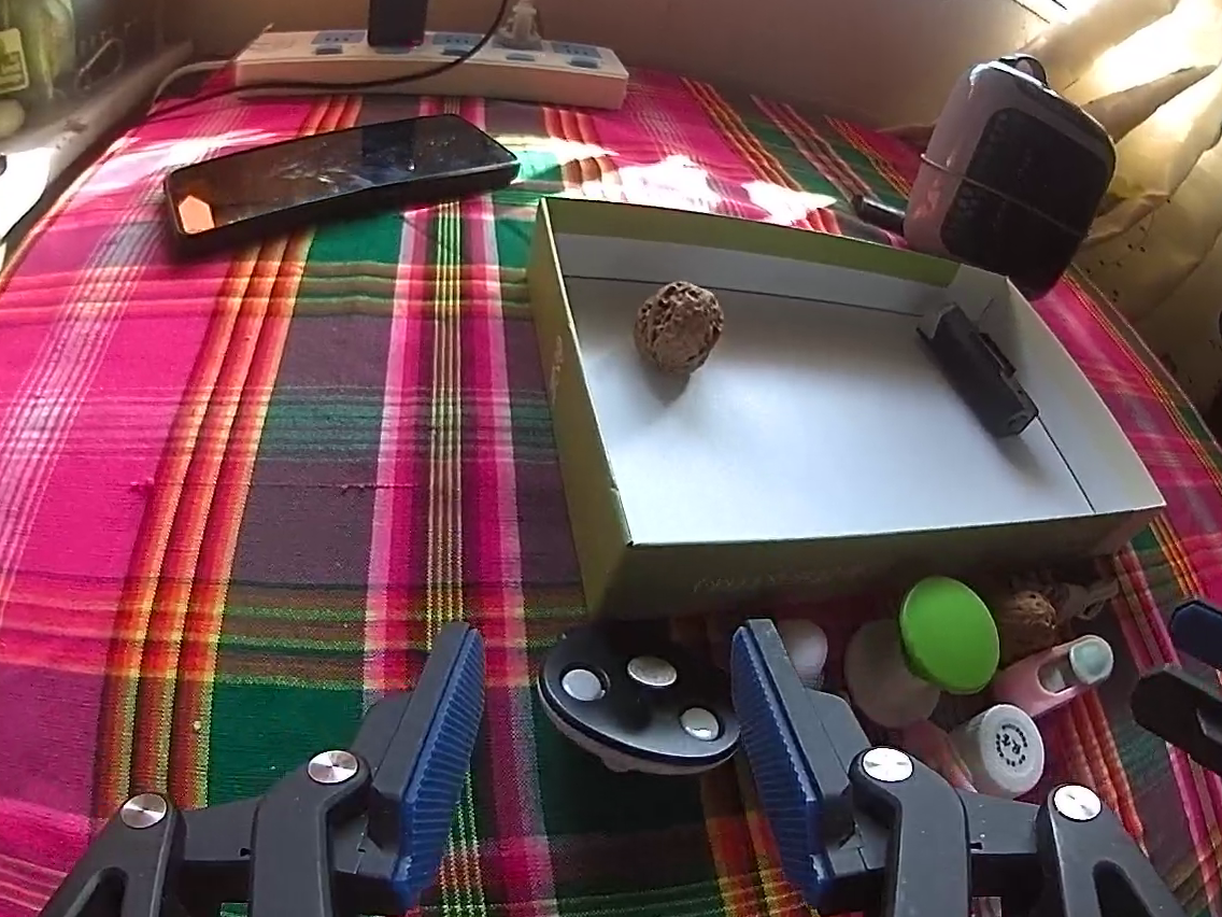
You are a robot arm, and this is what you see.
Tell me the width of the brown wrinkled walnut at (680, 322) in the real world.
About 2.7 cm
If I'm looking through this camera, how far away is the phone?
About 25.9 cm
Of the two, the white power strip and the brown wrinkled walnut at (680, 322), which one is farther back?
The white power strip
